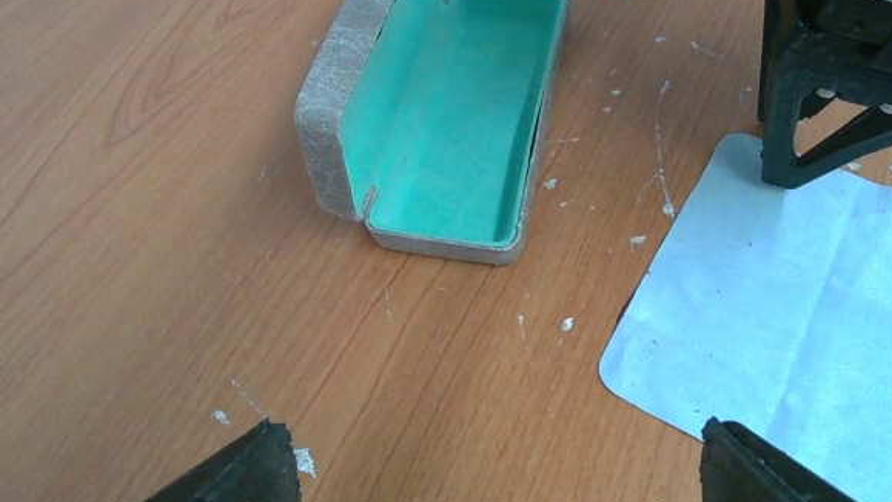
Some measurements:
Operator: Calculate the tool-frame translation, excluding approach, that aligns the gripper with the case. Report lengths in inches. Reply in plain English.
Robot: 1.4 inches to the left and 0.3 inches up should do it.
Operator: In 3D, how far are the fingertips from the light blue cloth @ (812,314), in inches? Reply in plain English.
Robot: Around 7.2 inches, I'd say.
Operator: The case — how far ahead of the fingertips along the approach axis, in inches? Reply in plain English.
Robot: I'd say 8.9 inches.
